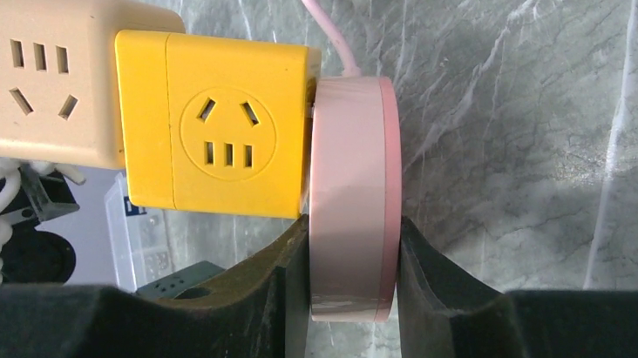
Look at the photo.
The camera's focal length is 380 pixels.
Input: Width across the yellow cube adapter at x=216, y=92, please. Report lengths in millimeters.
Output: I'd estimate 58 mm.
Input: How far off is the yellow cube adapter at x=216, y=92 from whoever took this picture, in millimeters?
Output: That's 115 mm.
